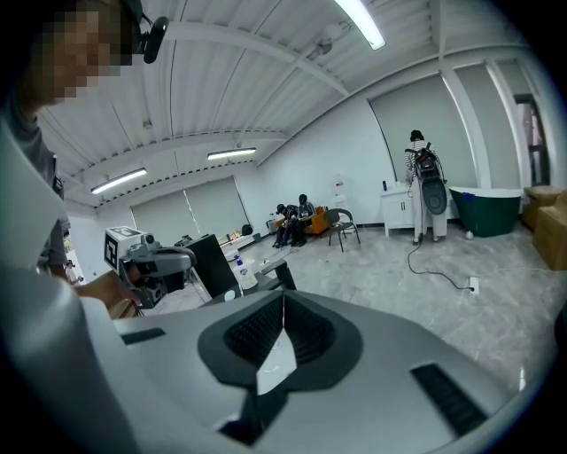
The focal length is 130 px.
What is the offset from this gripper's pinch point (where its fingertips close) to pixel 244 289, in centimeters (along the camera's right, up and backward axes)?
(-20.7, -30.2, -57.2)

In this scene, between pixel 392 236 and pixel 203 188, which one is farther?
pixel 203 188

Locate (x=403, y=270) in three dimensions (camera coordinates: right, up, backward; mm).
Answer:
(1352, -516, -1164)

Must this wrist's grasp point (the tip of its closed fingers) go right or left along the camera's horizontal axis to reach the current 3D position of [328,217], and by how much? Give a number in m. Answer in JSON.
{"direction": "right", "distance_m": 0.817}

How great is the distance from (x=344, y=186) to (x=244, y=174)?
132.45 inches

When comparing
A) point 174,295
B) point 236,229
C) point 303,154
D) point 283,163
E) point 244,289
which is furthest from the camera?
point 236,229

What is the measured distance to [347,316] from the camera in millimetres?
67

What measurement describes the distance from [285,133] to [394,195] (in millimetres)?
2860

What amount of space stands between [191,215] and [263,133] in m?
3.081

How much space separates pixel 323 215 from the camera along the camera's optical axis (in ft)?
7.763

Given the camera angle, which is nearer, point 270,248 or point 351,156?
point 351,156

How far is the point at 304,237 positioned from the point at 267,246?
3.872ft

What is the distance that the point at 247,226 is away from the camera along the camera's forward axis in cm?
451.6

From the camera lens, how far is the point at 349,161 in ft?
7.947

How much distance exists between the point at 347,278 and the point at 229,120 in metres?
3.100

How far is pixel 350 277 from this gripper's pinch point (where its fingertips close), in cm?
171.4

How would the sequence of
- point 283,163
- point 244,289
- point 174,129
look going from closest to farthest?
1. point 244,289
2. point 174,129
3. point 283,163

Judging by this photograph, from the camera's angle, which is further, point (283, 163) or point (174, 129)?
point (283, 163)

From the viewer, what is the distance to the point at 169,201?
3.220 metres

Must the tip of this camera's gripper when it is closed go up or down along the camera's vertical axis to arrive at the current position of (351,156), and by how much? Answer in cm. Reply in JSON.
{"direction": "up", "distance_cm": 144.1}

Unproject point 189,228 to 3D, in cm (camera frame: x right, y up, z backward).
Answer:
(-285.2, -9.5, -354.0)

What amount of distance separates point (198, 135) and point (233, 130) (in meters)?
0.695

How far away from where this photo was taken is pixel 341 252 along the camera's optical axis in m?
2.122

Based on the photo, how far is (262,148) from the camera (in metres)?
3.742

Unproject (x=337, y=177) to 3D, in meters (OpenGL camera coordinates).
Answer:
(1.105, 0.983, -2.574)

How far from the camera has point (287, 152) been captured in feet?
11.344

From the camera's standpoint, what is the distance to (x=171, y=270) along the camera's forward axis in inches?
6.59
